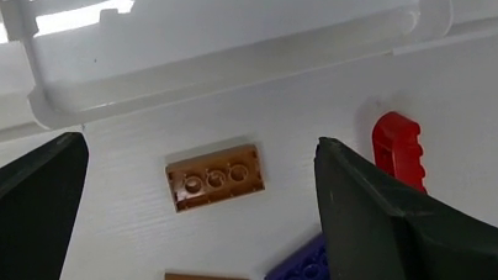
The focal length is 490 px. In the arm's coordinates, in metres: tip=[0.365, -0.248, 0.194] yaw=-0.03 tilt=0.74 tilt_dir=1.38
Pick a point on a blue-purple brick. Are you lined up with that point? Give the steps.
Blue-purple brick: at (301, 275)
Spot straight below the gripper: (167, 76)
Error right in the image ≈ 0.097 m
Error up in the image ≈ -0.148 m
Image right, in the arm's axes = (cos(yaw), sin(yaw)) = (cos(-0.03), sin(-0.03)) = (1.000, -0.030)
Image up, in the arm's axes = (-sin(yaw), cos(yaw)) = (0.030, 1.000)
Move = error right * image right + error up * image up = 0.097 * (1.000, -0.030) + (-0.148) * (0.030, 1.000) = (0.093, -0.151) m
Goal = tip + move = (0.365, -0.248) + (0.093, -0.151) = (0.458, -0.399) m
Distance to move = sqrt(0.093^2 + (-0.151)^2) = 0.177 m
Lined up (within 0.02 m)? 0.177 >= 0.02, so no
